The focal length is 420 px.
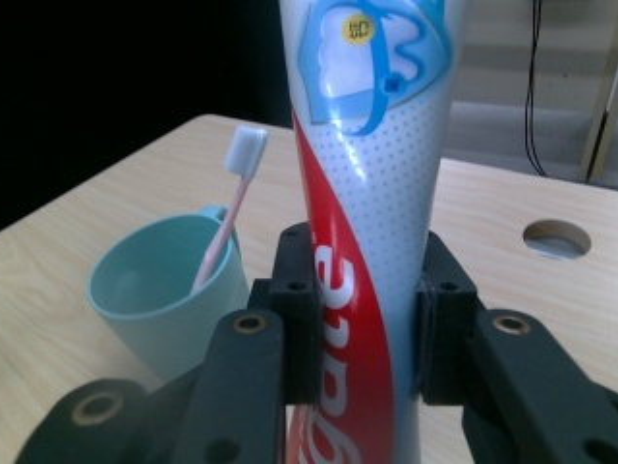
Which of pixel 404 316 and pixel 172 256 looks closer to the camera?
pixel 404 316

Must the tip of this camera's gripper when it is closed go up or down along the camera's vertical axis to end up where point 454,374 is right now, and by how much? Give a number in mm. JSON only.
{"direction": "down", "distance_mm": 20}

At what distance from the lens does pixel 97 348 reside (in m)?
0.337

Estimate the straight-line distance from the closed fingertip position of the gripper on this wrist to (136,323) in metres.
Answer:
0.149

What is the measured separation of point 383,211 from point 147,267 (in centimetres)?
24.8

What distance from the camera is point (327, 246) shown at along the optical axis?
70 mm

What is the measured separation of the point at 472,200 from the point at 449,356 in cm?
34.4

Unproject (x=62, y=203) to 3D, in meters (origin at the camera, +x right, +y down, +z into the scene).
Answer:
(-0.310, -0.035, 0.534)

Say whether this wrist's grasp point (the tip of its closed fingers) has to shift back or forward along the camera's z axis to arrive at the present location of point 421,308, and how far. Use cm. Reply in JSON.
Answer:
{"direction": "back", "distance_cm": 3.6}

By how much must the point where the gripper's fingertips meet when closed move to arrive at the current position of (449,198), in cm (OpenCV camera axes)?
(12.3, -3.9, 28.7)

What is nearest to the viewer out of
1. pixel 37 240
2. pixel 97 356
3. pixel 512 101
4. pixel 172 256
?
pixel 172 256

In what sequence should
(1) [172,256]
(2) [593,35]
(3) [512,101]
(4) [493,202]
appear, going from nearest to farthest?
(1) [172,256] < (4) [493,202] < (2) [593,35] < (3) [512,101]

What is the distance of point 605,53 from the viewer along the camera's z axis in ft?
3.567

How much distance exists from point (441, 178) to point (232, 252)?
0.865 ft

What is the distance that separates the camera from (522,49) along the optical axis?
1176mm

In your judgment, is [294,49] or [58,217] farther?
[58,217]

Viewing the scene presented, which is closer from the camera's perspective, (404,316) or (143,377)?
(404,316)

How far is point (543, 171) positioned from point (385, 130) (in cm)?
151.9

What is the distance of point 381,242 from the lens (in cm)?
6.8

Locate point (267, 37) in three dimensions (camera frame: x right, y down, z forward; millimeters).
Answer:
(-115, -544, 1173)

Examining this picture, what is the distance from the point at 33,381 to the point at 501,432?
0.365 m

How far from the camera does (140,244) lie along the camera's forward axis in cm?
27.6

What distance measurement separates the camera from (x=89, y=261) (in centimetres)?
42.8

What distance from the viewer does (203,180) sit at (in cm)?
51.5

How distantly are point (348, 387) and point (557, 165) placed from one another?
1509 mm

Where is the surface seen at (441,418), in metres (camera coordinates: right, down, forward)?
(0.078, 0.109, 0.244)

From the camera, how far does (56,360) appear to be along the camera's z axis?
33.6cm
